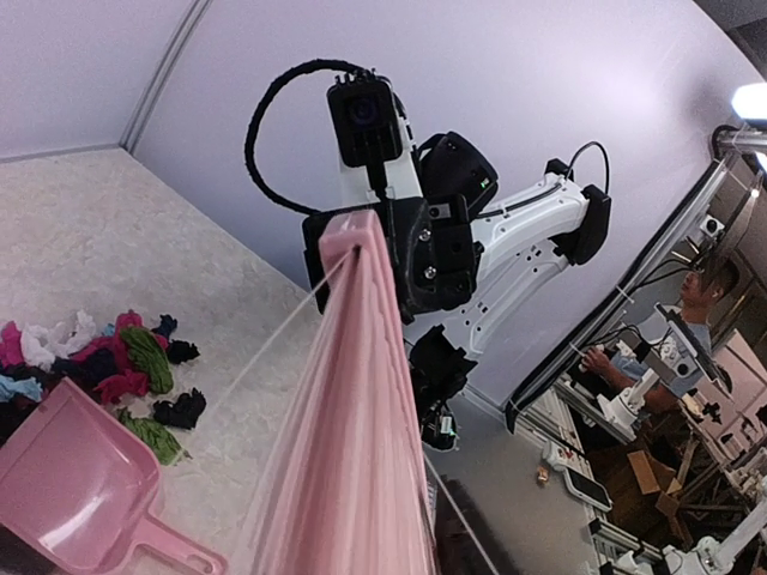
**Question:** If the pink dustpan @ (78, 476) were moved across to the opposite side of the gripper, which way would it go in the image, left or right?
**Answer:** Right.

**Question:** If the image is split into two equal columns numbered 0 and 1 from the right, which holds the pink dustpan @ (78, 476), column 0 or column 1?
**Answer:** Column 1.

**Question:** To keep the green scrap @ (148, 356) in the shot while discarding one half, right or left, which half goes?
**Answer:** Right.

